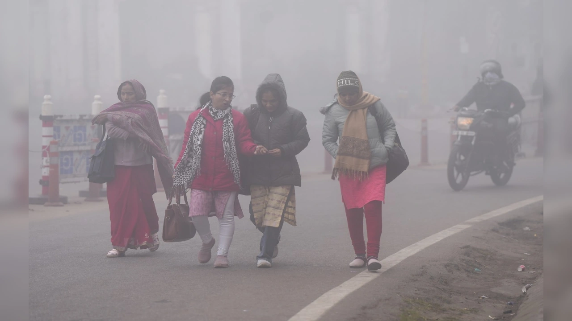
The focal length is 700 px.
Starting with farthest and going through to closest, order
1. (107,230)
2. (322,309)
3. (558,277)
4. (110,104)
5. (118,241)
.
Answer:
(110,104), (107,230), (118,241), (322,309), (558,277)

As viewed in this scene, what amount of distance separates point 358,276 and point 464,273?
1.18 m

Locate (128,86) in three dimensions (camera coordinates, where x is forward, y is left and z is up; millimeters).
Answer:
(6422, 1446, 685)

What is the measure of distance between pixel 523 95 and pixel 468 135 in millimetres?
19126

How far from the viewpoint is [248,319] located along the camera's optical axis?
4.01 meters

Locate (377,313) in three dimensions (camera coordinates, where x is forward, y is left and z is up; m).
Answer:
(4.27, -0.56, -0.94)

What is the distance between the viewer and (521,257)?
7039mm

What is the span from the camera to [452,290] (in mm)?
5324

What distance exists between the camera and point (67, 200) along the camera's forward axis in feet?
36.7

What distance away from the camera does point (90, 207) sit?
10539mm

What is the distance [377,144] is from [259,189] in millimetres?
1034

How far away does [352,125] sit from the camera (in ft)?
18.3

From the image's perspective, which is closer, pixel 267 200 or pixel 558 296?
pixel 558 296

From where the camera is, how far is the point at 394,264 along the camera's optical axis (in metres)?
5.78

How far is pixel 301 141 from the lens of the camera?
5.75 m

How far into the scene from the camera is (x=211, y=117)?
572 cm

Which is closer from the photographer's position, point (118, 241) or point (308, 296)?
point (308, 296)

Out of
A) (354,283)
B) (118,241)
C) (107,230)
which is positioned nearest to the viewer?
(354,283)

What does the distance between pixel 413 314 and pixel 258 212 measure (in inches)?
71.4

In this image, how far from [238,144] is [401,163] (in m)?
1.33

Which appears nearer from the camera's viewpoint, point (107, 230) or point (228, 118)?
point (228, 118)

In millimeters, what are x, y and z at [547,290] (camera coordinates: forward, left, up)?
(2662, -999, -499)

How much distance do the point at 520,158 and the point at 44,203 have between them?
524 inches
